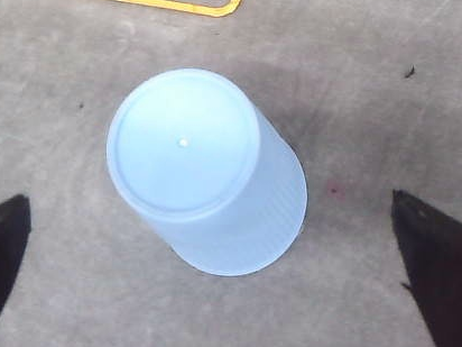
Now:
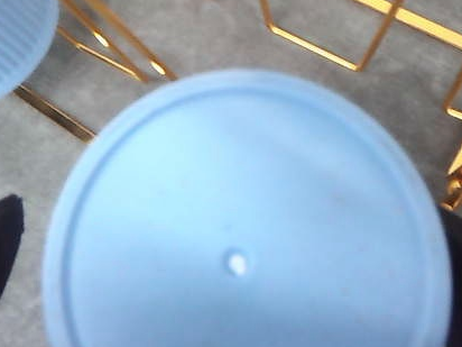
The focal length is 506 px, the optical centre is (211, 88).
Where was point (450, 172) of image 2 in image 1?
out of view
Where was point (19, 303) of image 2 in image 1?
[15, 89]
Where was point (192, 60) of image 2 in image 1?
out of view
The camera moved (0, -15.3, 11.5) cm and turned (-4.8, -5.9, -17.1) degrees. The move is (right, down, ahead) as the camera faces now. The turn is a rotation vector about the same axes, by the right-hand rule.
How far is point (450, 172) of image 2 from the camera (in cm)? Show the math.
Same point in image 1: out of view, so can't triangulate
Depth by eye: about 20.2 cm
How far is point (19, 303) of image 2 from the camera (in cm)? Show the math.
Same point in image 1: (15, 89)
Lens distortion: small
With the camera's turn undone = (15, 89) rotated by (4.8, 5.9, 17.1) degrees = (85, -1)
Disparity in y = -1 - 303 = -304 px
Pixels from centre = -1 - 88 = -89 px
Depth = (focal length * move down - pixels from centre * move ahead) / disparity = (506 * (-15.3) - (-89) * 11.5) / (-304) = (-7741.8 - (-1023.5)) / (-304) = -6718.3 / (-304) = 22.1 cm
